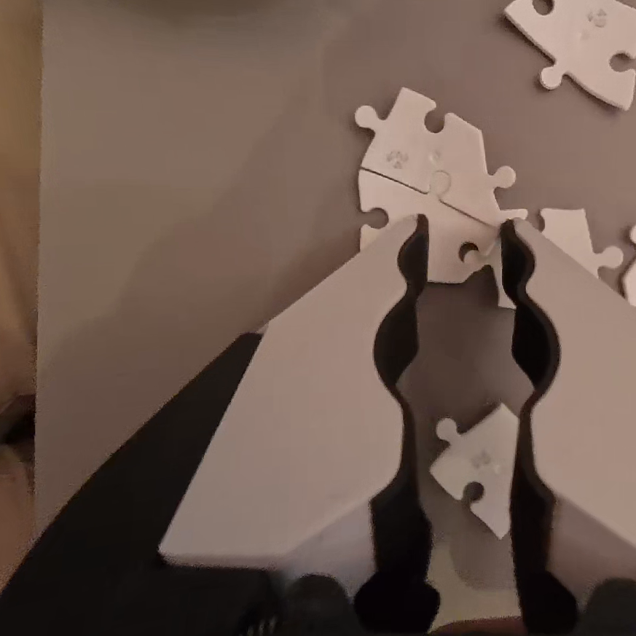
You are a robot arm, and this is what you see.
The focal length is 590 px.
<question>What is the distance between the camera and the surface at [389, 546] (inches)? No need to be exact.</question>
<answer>3 inches</answer>
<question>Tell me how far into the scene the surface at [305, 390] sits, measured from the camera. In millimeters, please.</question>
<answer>88 millimeters</answer>
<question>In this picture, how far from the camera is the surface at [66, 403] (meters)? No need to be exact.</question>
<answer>0.18 meters</answer>
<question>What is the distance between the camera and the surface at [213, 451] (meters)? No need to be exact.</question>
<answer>0.08 meters</answer>
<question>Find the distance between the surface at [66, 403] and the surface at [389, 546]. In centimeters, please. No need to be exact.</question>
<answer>13 centimeters</answer>
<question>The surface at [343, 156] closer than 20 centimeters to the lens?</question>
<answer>yes</answer>
